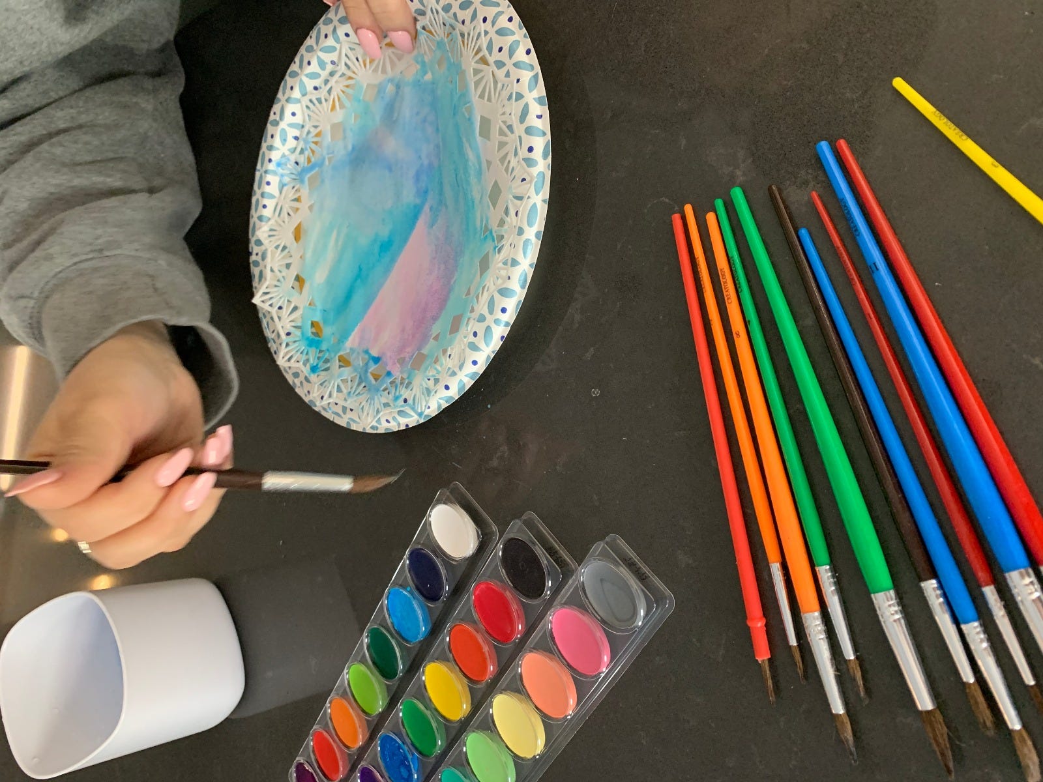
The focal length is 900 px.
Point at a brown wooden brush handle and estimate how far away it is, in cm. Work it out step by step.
Location: (855, 401)
Edge pixels: (771, 188), (927, 579)
Span in the image = √((927 - 771)² + (579 - 188)²) = 421 px
Actual span ≈ 14.0 cm
Distance from the camera = focal length · actual span / span in the image = 900 · 14.0 / 421 = 29.9 cm
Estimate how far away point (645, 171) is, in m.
0.37
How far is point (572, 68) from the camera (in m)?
0.39
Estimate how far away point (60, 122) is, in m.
0.42
